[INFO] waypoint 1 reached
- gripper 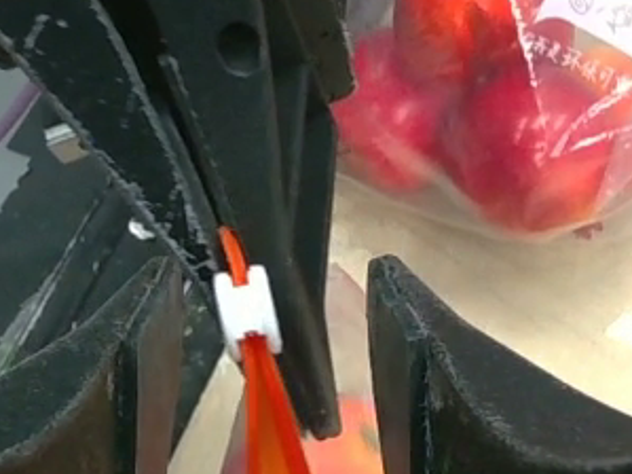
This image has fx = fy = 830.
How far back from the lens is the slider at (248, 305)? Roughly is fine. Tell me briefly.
Depth: 15 centimeters.
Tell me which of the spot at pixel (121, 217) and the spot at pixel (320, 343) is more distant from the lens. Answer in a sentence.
It's the spot at pixel (121, 217).
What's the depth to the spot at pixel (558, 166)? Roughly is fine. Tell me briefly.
33 centimeters, roughly.
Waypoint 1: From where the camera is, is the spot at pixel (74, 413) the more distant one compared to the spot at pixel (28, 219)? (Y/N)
N
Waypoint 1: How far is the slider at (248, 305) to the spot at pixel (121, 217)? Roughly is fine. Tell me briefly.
approx 31 centimeters
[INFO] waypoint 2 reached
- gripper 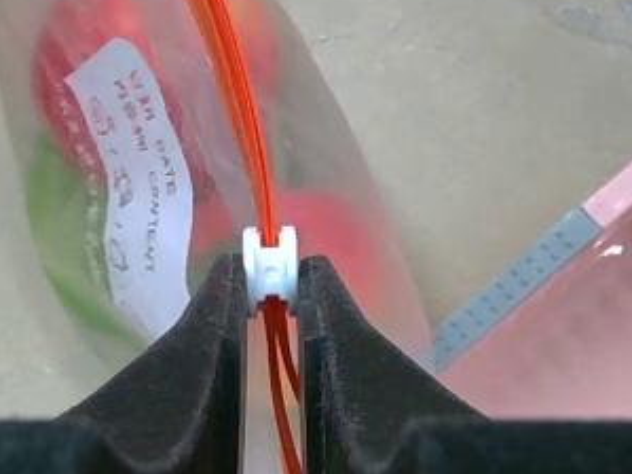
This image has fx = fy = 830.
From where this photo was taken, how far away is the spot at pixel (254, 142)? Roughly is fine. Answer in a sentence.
The spot at pixel (254, 142) sits about 15 centimeters away.
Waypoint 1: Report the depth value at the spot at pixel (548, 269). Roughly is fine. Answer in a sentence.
The depth is 43 centimeters.
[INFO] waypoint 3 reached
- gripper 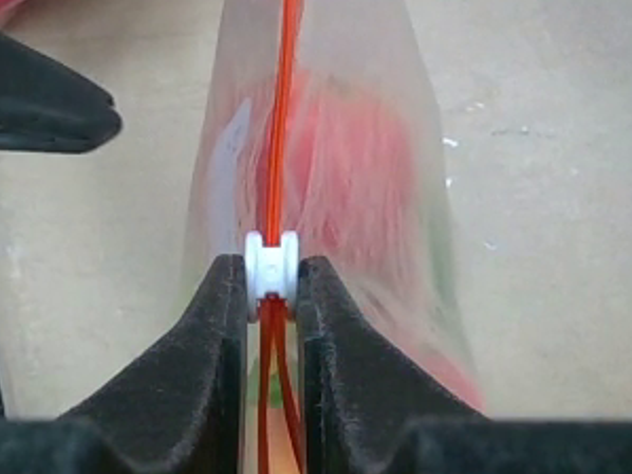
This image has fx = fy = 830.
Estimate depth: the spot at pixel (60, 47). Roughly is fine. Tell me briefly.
Maybe 44 centimeters.
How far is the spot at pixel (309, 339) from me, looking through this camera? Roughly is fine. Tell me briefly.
Looks like 10 centimeters.
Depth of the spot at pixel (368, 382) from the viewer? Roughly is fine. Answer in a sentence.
I'd say 9 centimeters.
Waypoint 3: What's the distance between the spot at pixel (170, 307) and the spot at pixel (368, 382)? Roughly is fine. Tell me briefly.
Straight line: 31 centimeters.
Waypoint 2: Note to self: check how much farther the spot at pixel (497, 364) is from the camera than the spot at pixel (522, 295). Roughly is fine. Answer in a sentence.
The spot at pixel (497, 364) sits 7 centimeters further back.
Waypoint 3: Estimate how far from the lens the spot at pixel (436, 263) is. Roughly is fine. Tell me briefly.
Roughly 38 centimeters from the viewpoint.
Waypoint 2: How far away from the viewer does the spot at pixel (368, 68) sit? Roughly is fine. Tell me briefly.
Close to 37 centimeters.
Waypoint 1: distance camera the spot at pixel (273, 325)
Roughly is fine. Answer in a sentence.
I'd say 15 centimeters.
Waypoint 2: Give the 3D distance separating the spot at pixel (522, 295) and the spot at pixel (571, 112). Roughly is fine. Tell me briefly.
roughly 13 centimeters
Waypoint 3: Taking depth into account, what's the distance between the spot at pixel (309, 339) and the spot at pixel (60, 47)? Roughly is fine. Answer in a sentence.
It's about 38 centimeters.
